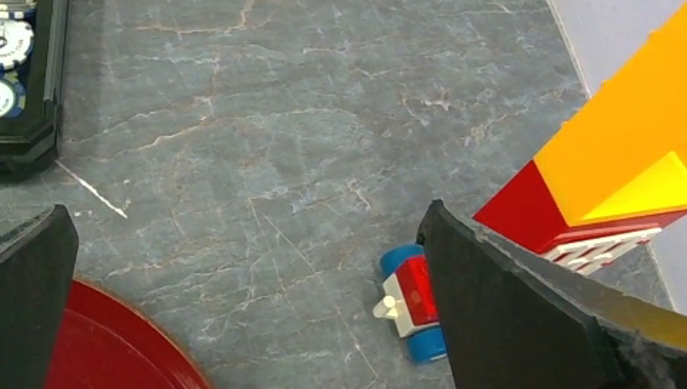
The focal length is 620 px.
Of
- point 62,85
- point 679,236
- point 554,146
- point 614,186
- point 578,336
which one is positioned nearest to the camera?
point 578,336

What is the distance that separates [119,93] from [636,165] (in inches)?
11.82

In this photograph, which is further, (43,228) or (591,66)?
(591,66)

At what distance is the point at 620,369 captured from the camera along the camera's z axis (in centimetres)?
7.8

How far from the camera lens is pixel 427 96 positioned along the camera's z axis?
46.4 cm

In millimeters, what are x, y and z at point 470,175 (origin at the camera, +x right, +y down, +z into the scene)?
(84, -14, 439)

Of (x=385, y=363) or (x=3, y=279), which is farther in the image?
(x=385, y=363)

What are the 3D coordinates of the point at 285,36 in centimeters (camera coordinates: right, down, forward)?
(-4.4, -11.8, 45.5)

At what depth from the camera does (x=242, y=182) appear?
382 mm

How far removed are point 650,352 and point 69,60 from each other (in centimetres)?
39.6

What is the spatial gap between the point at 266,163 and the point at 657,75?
240 mm

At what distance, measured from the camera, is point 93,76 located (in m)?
0.387

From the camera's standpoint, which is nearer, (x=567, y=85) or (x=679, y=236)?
(x=679, y=236)

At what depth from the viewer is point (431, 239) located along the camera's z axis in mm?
151

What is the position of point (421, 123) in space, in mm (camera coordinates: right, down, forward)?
(54, -51, 450)

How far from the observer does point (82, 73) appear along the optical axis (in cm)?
38.6

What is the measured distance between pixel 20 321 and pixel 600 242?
233mm

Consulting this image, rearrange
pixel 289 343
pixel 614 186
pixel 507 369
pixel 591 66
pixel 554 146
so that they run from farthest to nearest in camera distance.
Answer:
pixel 591 66 > pixel 289 343 > pixel 554 146 > pixel 614 186 > pixel 507 369

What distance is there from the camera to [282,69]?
0.438 m

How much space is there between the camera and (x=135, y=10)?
1.396 ft

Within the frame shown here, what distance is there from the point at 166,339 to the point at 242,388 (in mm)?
52

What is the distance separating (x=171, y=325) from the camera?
0.326 m

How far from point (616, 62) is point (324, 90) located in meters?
0.271
